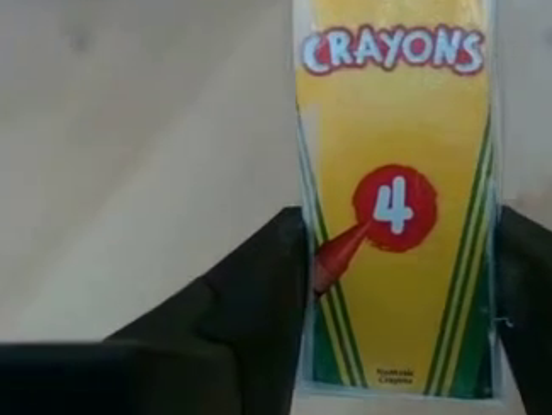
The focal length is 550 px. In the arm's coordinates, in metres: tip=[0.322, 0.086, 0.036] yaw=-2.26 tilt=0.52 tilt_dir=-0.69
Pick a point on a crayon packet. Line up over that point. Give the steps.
Crayon packet: pixel (398, 125)
Going straight down, the gripper lands at: (391, 225)
Offset right in the picture ≈ 0.000 m
Offset up in the picture ≈ 0.018 m
Picture right, in the arm's axes = (cos(yaw), sin(yaw)) = (cos(-2.26), sin(-2.26)) = (-0.636, -0.772)
Picture up, in the arm's axes = (-sin(yaw), cos(yaw)) = (0.772, -0.636)
Move = offset right × picture right + offset up × picture up = 0.000 × (-0.636, -0.772) + 0.018 × (0.772, -0.636) = (0.014, -0.011) m
Target = tip + move = (0.322, 0.086) + (0.014, -0.011) = (0.336, 0.075) m
Length of the move = √(0.014² + (-0.011)²) = 0.018 m
Already lined up (within 0.02 m)? 0.018 < 0.02, so yes
